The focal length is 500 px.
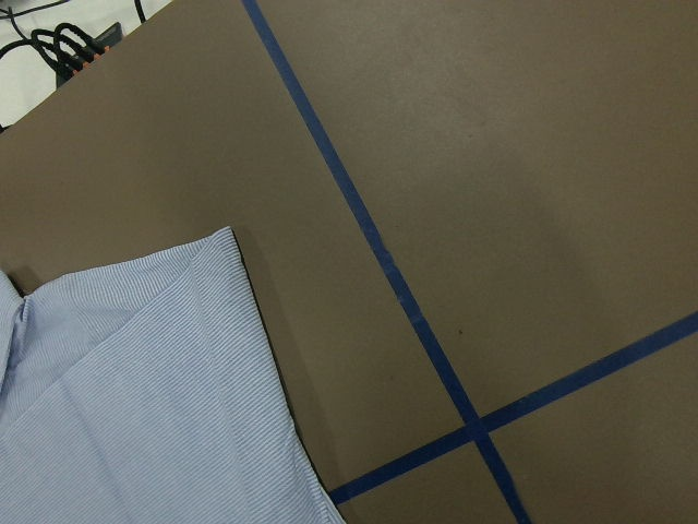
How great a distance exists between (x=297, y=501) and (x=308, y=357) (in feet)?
0.304

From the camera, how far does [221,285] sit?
0.363m

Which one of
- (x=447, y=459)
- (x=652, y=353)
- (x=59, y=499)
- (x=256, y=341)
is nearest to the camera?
(x=652, y=353)

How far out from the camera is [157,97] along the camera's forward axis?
16.15 inches

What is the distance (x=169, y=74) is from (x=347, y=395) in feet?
0.952

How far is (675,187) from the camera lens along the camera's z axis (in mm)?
300

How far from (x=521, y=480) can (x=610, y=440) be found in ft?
0.187

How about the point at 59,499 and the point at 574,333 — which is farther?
the point at 59,499

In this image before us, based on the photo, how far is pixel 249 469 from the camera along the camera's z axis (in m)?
0.341

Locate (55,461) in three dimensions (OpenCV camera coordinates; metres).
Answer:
(-0.234, 0.159, 0.399)

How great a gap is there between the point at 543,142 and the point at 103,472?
39.8cm

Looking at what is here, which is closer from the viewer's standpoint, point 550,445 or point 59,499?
point 550,445

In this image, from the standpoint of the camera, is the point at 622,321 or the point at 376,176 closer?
the point at 622,321

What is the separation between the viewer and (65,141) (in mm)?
433

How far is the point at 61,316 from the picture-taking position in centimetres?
41.2

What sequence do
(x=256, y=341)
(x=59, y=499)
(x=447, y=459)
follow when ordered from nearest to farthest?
1. (x=447, y=459)
2. (x=256, y=341)
3. (x=59, y=499)

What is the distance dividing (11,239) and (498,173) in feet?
1.344

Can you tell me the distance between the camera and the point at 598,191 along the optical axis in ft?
1.022

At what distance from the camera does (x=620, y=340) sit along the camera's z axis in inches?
11.81

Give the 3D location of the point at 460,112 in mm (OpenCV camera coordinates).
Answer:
(74, -99, 340)

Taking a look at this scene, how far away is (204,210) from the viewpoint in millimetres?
388

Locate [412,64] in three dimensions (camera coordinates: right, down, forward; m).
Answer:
(0.044, -0.137, 0.353)

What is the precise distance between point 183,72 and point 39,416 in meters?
0.302
